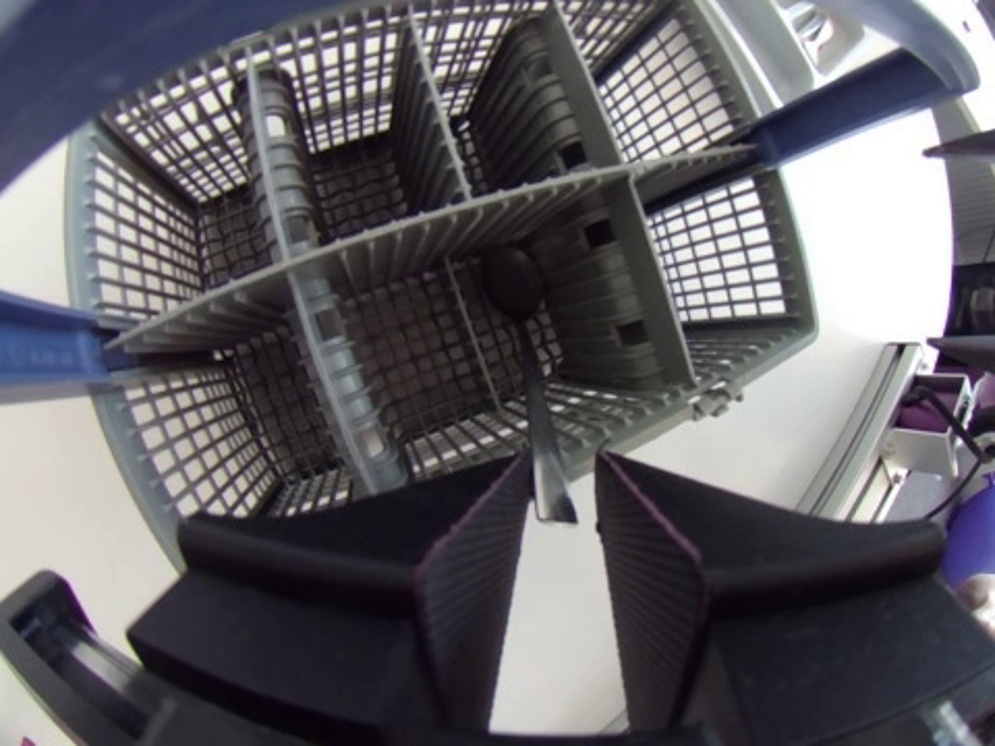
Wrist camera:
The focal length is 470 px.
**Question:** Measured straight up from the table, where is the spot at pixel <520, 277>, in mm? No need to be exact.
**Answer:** 34 mm

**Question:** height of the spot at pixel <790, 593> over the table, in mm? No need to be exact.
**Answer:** 204 mm

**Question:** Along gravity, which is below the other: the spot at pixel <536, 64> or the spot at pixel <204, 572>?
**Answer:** the spot at pixel <536, 64>

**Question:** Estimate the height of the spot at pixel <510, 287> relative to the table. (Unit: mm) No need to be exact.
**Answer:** 31 mm

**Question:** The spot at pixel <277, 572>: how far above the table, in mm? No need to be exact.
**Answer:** 185 mm

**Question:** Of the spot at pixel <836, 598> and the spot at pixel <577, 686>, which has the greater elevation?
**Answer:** the spot at pixel <836, 598>

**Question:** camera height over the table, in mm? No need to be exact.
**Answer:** 230 mm

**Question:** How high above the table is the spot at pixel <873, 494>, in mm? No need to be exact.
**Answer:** 39 mm

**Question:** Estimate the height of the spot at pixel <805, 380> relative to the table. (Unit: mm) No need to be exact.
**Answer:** 0 mm

